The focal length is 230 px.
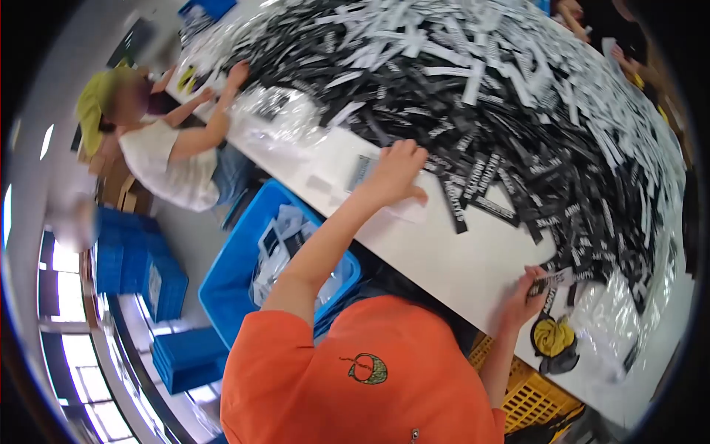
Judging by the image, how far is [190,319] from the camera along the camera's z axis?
1.611 m

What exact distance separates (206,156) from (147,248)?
6.096 ft

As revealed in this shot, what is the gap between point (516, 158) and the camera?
0.358 meters

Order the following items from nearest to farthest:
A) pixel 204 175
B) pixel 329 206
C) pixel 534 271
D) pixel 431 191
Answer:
pixel 534 271 < pixel 431 191 < pixel 329 206 < pixel 204 175

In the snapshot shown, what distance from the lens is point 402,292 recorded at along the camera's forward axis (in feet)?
1.730

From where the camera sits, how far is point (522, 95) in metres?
0.312

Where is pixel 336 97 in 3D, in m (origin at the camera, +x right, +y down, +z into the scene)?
(-0.042, -0.287, 0.465)

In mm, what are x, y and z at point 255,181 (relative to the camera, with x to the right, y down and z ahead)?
(-442, -182, 932)

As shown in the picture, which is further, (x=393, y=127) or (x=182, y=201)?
(x=182, y=201)

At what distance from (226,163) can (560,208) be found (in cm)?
106.1

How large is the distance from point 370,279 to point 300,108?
18.35 inches

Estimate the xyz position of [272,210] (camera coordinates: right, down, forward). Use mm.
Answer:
(-301, -44, 795)

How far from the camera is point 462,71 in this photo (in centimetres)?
36.1

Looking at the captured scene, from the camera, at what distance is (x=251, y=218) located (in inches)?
28.56

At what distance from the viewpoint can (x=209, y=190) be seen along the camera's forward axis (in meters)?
0.727

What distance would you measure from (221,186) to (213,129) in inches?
10.46

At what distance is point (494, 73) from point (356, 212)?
1.388 feet

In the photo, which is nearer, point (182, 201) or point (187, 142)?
point (187, 142)

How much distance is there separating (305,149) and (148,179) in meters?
0.612

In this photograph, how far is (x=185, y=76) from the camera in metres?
0.950

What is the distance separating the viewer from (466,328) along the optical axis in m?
0.485

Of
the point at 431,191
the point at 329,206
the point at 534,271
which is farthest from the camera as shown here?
the point at 329,206

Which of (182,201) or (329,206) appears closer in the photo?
(329,206)
